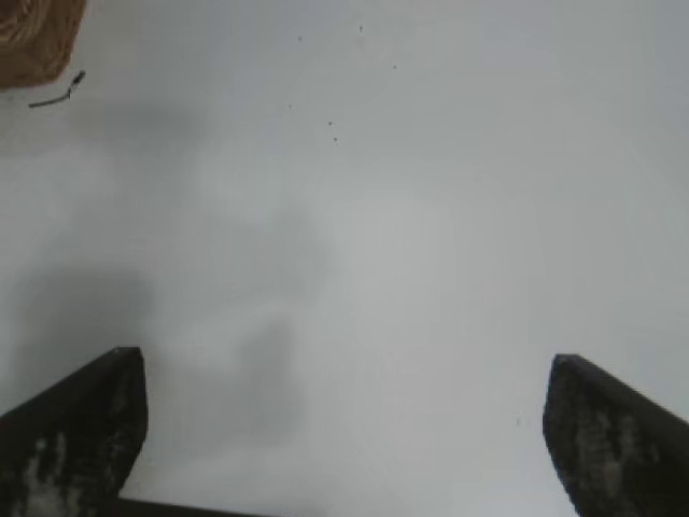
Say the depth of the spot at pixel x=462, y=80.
Estimated at 401 millimeters.
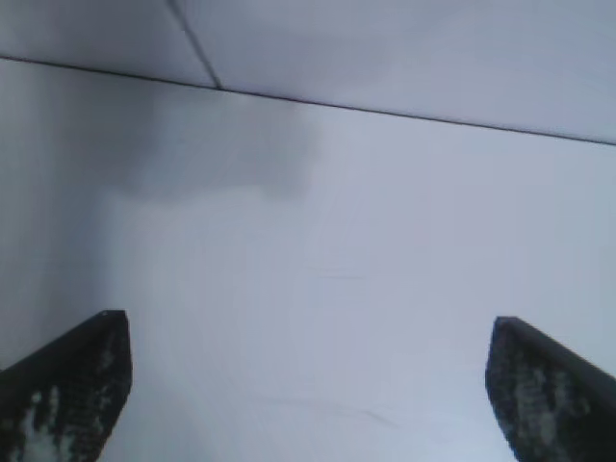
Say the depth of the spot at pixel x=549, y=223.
Estimated at 290 millimeters.
